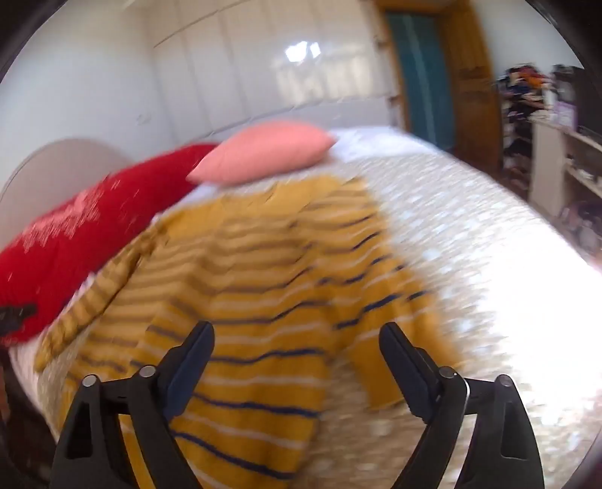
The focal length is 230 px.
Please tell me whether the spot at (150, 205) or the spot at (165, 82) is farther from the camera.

The spot at (165, 82)

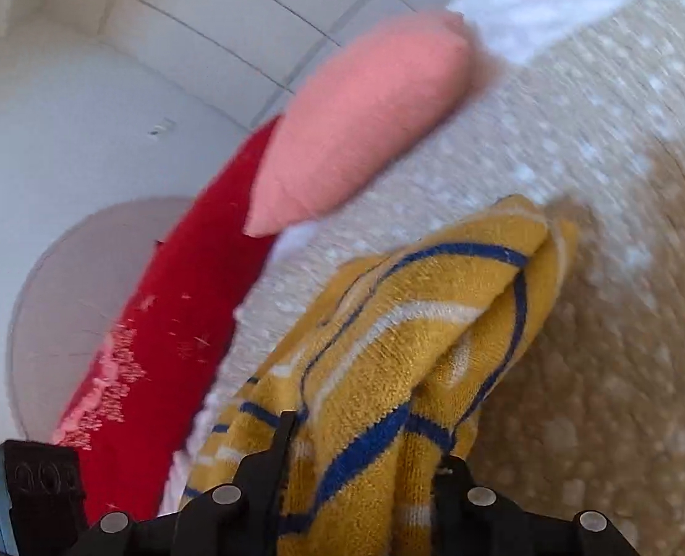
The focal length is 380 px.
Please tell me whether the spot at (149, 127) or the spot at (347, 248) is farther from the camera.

The spot at (149, 127)

